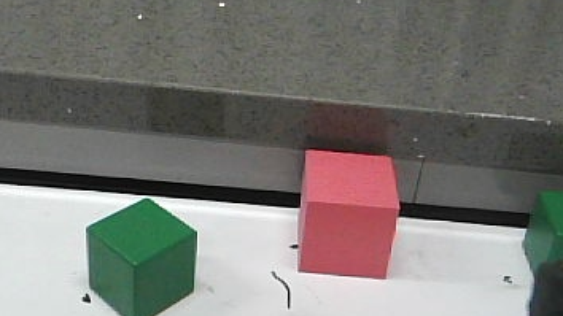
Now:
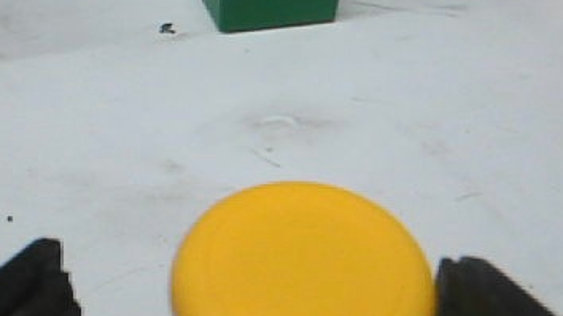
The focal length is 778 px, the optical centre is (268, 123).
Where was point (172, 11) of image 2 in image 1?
[510, 268]
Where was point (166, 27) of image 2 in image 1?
[506, 278]
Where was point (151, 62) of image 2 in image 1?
[497, 299]
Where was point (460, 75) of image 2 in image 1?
out of view
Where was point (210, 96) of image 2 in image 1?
out of view
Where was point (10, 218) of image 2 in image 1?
out of view
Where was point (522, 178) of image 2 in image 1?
out of view
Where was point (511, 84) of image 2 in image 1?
out of view
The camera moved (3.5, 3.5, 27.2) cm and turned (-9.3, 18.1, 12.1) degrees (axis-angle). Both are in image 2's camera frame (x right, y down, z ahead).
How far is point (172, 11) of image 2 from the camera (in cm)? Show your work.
Same point in image 1: (510, 268)
Lens distortion: small
Corrected for the turn = (510, 268) rotated by (9.3, -18.1, -12.1) degrees = (267, 111)
Disparity in y = 111 − 11 = 100 px
Pixels from centre = 111 − 123 = -12 px
Depth = (focal length × move down − pixels from centre × move ahead) ÷ disparity = (778 × 3.5 − (-12) × 27.2) ÷ 100 = (2723 − (-326.4)) ÷ 100 = 3049.4 ÷ 100 = 30.5 cm
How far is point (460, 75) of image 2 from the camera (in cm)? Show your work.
Same point in image 1: out of view, so can't triangulate
Depth ≈ 29.1 cm
